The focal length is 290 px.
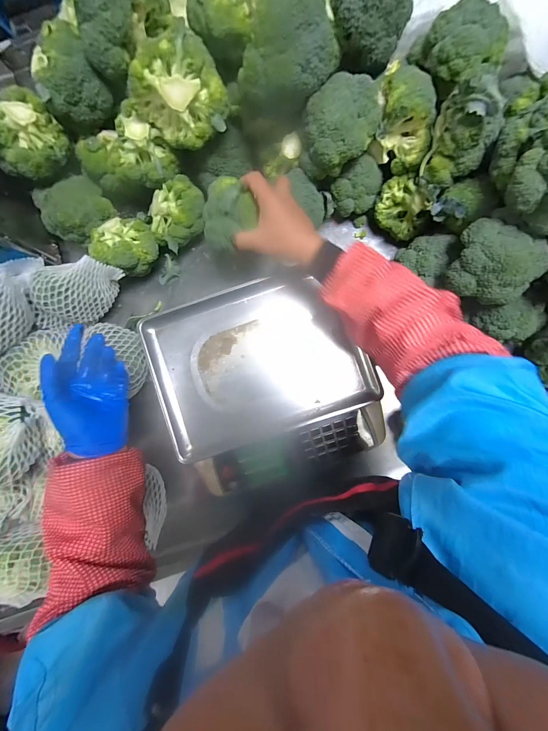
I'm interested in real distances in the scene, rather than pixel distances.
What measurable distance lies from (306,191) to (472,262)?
0.307m

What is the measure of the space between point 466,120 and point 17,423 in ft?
2.392

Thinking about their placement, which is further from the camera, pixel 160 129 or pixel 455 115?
pixel 160 129

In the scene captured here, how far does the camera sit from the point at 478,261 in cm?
40.6

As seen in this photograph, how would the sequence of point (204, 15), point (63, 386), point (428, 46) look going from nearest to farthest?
point (63, 386) → point (204, 15) → point (428, 46)

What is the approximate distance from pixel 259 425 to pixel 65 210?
1.629 feet

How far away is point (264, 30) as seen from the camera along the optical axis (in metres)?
0.354

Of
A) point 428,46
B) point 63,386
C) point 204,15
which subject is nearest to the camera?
point 63,386

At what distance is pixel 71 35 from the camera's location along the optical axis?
0.423m

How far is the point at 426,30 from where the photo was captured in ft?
1.379

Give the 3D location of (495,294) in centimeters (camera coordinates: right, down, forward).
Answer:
(32.6, -10.5, 42.5)

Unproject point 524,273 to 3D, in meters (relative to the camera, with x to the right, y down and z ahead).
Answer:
(0.342, -0.125, 0.394)

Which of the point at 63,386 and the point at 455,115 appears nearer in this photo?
the point at 63,386

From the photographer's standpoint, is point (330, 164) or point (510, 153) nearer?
point (510, 153)

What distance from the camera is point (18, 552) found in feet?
1.526

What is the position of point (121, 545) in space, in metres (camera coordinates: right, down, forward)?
(-0.179, 0.210, 0.337)

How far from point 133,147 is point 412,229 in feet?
1.655

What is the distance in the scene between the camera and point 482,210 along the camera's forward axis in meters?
0.443

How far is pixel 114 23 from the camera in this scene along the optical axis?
0.392m

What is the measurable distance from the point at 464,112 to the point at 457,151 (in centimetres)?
4.3

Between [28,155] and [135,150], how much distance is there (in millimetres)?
154

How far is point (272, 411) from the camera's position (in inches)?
18.71

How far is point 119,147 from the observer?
477mm
